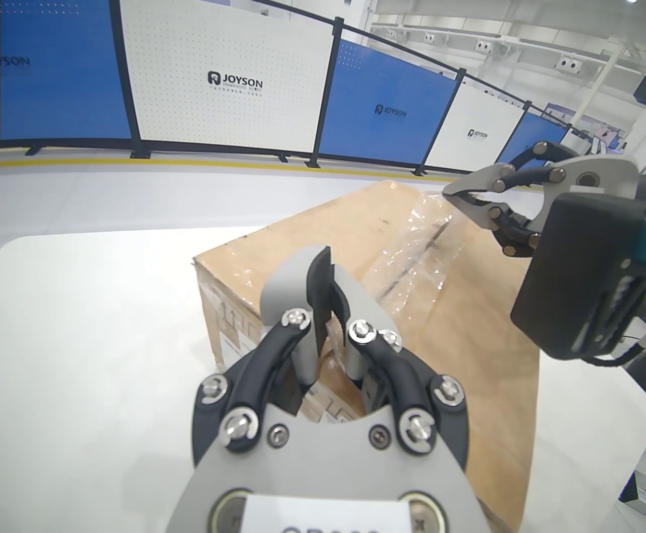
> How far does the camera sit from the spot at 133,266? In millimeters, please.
approx. 344 millimeters
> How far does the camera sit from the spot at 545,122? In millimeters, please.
approx. 3294 millimeters
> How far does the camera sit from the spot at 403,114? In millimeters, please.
approx. 2525 millimeters
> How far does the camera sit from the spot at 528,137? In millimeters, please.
approx. 3384 millimeters
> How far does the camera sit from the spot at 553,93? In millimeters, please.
approx. 4109 millimeters
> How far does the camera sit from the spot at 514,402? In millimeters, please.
approx. 136 millimeters
